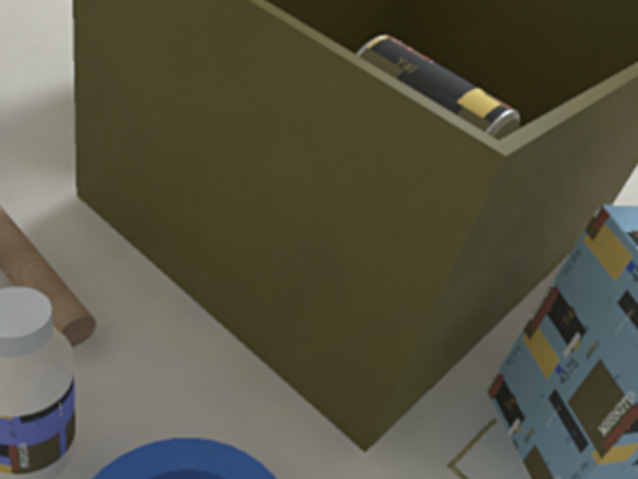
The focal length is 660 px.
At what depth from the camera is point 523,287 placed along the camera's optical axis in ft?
1.67

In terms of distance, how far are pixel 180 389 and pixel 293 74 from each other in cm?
20.6

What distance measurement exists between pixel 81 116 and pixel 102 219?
0.08 meters

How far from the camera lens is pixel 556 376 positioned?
0.39 metres

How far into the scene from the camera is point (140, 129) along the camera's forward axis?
432 mm

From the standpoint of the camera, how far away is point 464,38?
2.245 ft

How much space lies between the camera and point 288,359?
41.9 cm

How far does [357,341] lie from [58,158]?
326mm

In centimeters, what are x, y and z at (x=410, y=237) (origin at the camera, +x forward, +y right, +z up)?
(31.4, 4.4, 0.1)

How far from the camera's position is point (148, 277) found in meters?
0.48

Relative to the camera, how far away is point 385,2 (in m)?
0.68

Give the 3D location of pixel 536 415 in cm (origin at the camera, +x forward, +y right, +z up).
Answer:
(40.8, 13.7, -11.1)

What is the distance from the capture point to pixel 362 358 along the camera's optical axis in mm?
371

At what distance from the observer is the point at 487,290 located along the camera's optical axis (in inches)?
15.83

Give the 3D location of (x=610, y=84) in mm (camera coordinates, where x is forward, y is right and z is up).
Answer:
(354, 159, 84)
